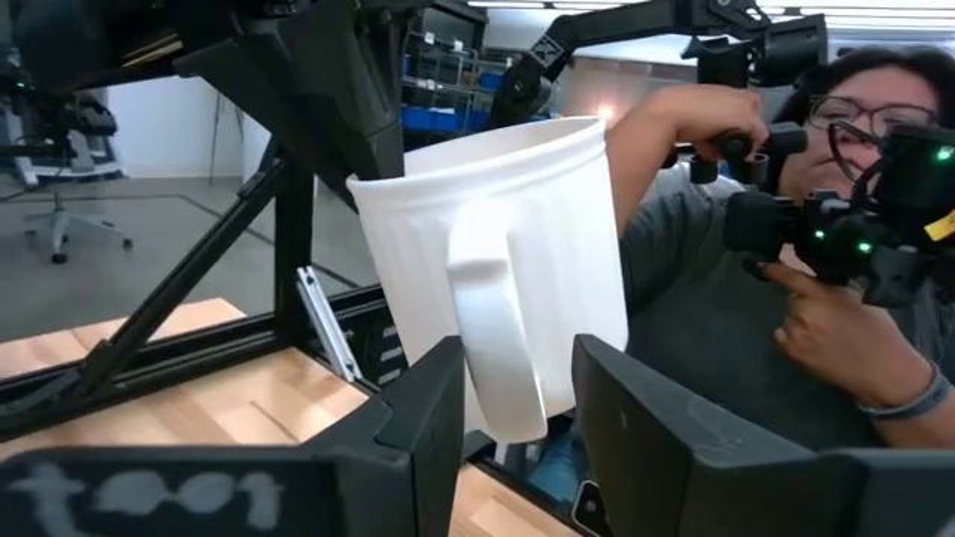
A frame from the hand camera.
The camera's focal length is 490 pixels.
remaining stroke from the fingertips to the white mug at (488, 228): 0.02 metres
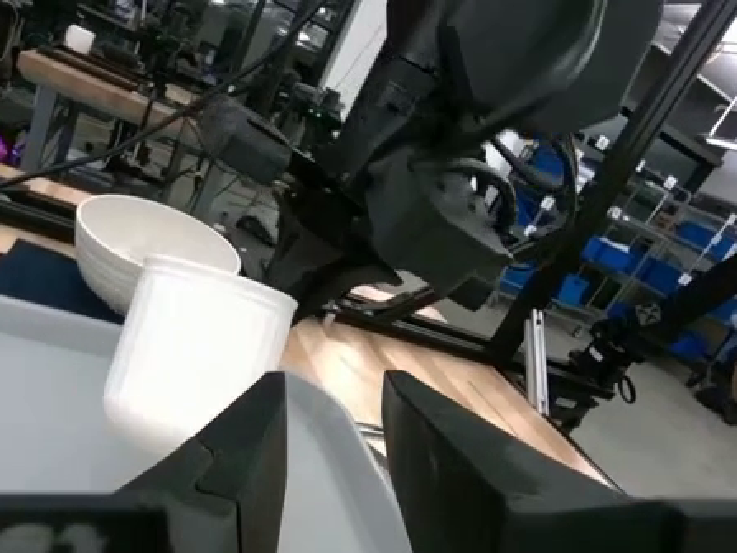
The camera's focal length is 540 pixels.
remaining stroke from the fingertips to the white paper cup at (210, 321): 0.11 metres
